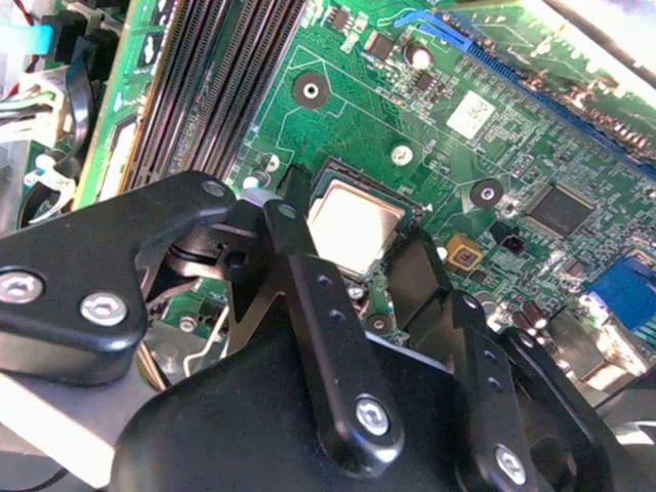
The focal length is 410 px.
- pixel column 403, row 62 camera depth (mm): 131
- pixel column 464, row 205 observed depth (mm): 158
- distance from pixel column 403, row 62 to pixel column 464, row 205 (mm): 59
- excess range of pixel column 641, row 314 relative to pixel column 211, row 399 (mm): 92
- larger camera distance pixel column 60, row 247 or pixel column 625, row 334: pixel column 625, row 334
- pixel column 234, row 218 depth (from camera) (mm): 106
